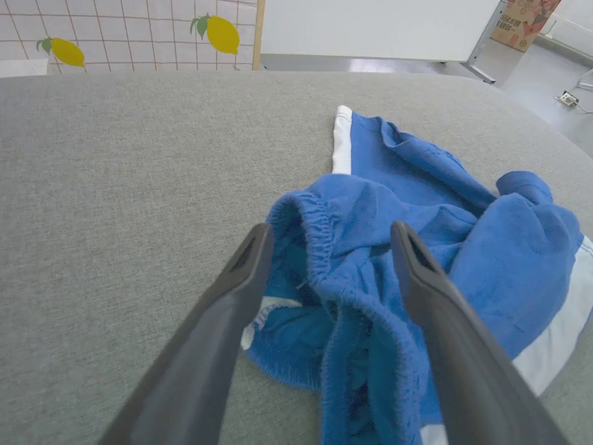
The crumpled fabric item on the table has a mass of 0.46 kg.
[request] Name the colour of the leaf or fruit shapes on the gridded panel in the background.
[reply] The shapes are mostly yellow, with small green parts.
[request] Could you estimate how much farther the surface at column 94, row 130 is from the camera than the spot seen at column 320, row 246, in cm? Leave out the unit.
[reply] 9
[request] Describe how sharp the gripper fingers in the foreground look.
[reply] The gripper fingers look blurry and out of focus.
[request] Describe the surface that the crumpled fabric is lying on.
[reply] The fabric is lying on a plain, grey-beige tabletop.
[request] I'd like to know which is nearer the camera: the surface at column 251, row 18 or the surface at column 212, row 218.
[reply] surface at column 212, row 218
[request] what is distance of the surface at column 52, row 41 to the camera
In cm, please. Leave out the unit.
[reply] 62
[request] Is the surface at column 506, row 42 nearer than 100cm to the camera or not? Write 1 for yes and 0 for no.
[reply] 0
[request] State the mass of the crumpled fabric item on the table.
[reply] The crumpled fabric item has a mass of 0.46 kg.
